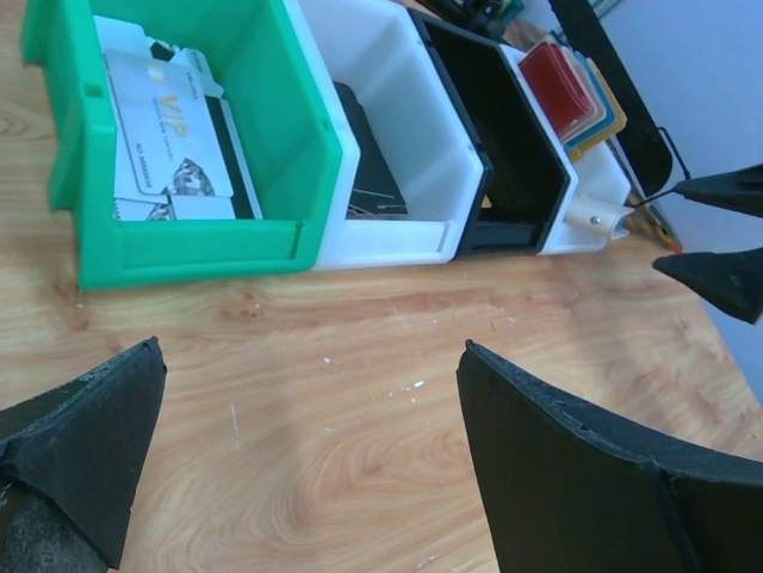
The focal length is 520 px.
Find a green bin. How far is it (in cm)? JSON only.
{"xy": [136, 251], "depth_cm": 21.5}
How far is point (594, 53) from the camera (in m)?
0.59
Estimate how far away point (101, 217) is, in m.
0.20
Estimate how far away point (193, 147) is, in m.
0.28
